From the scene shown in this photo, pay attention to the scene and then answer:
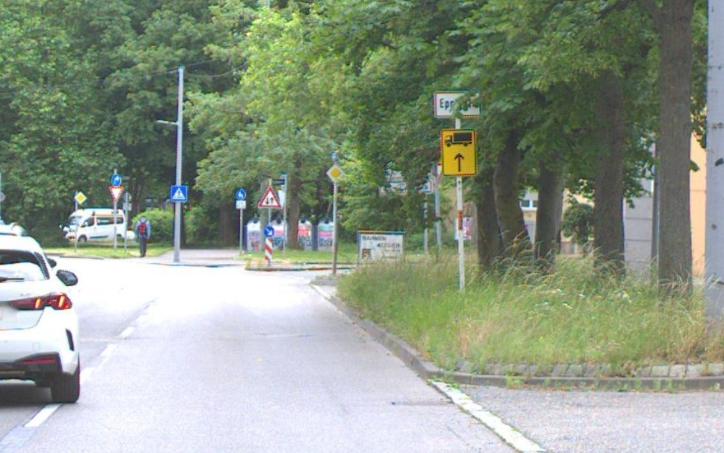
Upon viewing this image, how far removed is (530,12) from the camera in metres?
35.2

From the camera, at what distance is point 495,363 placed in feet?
89.6

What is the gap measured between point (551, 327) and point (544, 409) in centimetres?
475

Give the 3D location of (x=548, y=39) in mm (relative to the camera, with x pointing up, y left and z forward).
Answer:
(2291, -2307, 34980)

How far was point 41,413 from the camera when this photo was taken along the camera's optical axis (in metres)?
23.0

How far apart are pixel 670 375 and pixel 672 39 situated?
1121 cm

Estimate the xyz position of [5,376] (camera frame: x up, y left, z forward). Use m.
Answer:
(-1.24, 2.97, 23.34)

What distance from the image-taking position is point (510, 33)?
3893 cm

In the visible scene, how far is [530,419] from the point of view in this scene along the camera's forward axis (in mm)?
22074

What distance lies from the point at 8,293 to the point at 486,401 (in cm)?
430

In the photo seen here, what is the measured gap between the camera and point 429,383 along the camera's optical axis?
90.1ft

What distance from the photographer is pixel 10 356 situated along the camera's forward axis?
23.2 metres

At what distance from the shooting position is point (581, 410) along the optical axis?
23217 millimetres

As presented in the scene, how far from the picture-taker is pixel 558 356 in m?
26.9

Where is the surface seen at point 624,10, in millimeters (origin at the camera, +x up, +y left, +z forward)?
(2438, -2989, 32197)

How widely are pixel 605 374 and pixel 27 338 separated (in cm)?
589

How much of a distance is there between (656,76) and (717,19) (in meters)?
3.80
